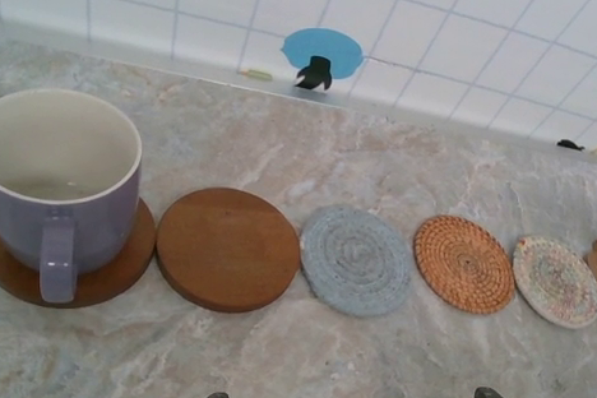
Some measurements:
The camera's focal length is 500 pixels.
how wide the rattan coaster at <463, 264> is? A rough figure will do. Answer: 108 millimetres
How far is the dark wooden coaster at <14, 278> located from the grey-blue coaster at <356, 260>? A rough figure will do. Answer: 247 millimetres
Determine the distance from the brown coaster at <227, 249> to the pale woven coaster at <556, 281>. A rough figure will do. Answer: 329 millimetres
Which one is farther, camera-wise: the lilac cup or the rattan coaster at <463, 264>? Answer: the rattan coaster
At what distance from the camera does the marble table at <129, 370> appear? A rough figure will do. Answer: 317 millimetres
